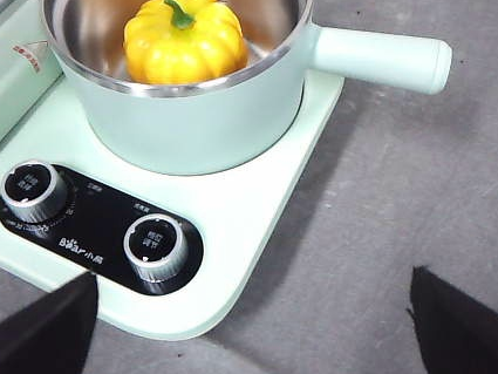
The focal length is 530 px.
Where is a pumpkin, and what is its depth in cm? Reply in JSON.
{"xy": [183, 36], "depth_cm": 33.1}
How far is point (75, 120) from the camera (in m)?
0.360
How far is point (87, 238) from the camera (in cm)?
31.0
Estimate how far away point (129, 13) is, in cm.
35.9
